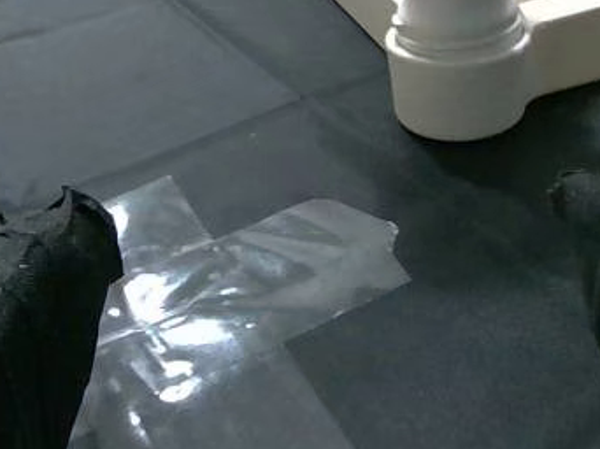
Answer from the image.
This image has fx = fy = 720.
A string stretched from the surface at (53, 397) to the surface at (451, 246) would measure 6 in.
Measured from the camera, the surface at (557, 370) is 7 in away.
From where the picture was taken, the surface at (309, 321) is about 8 in away.
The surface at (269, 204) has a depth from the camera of 10 in.
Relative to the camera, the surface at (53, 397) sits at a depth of 3 in.
